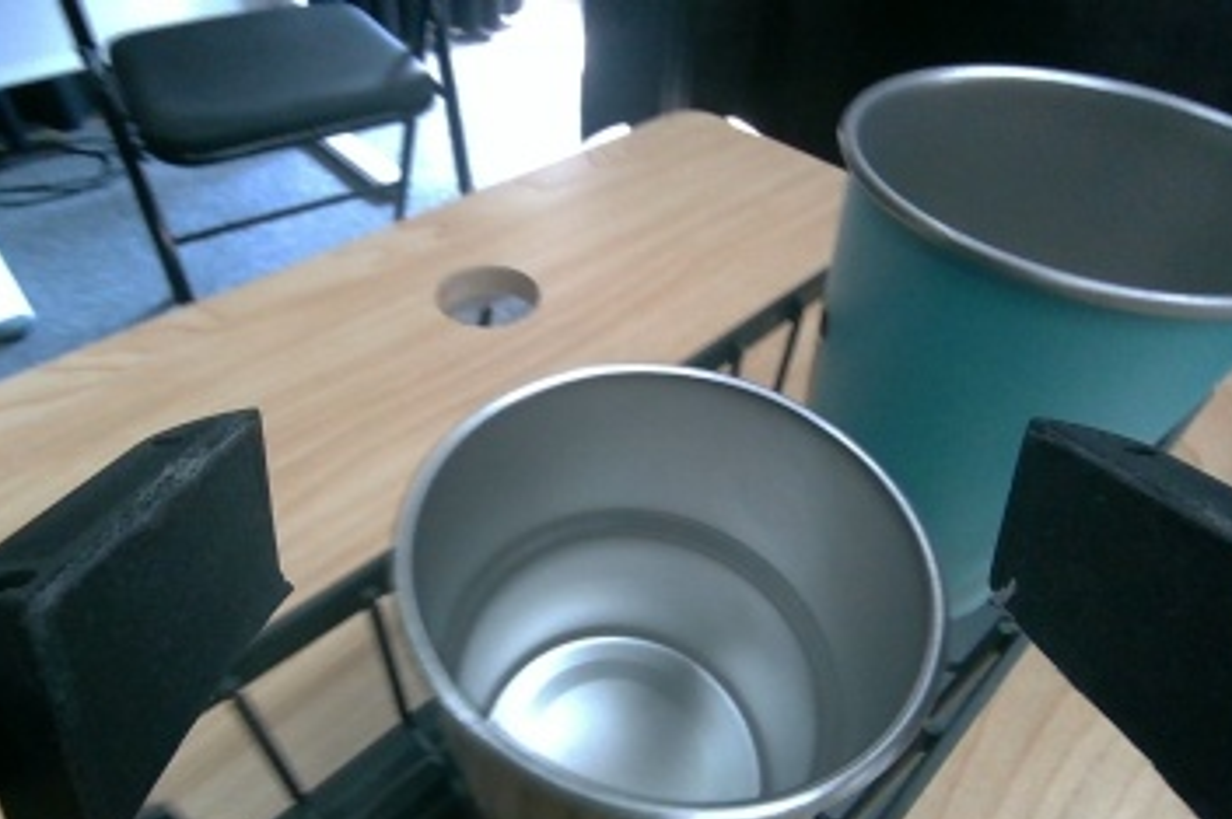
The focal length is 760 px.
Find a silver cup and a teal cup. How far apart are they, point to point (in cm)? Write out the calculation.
Silver cup: pixel (670, 582), depth ≈ 17.2 cm
Teal cup: pixel (1072, 253), depth ≈ 17.3 cm
Gap across the image ≈ 11.9 cm
Depth gap = 17.3 - 17.2 = 0.1 cm
Total distance = √(gap across the image² + depth gap²) = √(11.9² + 0.1²) = 11.9 cm
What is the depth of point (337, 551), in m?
0.263
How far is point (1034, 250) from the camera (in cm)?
17.8
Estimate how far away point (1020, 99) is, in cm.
16.5
